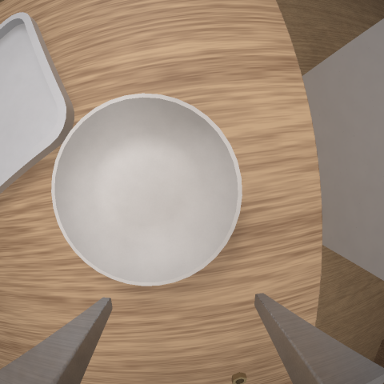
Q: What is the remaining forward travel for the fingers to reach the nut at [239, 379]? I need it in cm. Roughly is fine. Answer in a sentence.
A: Only counting the approach direction, the nut at [239, 379] is forward of the fingertip plane by 6 cm.
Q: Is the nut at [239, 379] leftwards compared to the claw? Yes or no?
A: no
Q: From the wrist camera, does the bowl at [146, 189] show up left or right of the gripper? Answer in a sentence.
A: Compared with the jaws, the bowl at [146, 189] is off to the left.
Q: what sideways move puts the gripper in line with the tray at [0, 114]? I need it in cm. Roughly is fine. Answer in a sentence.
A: Relative to the jaws, the side-to-side position of the tray at [0, 114] is 18 cm left.
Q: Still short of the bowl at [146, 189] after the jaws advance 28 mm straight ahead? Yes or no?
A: yes
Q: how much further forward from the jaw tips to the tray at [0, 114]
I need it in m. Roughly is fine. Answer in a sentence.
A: Along the tool axis, the tray at [0, 114] sits beyond the tool tip by 0.06 m.
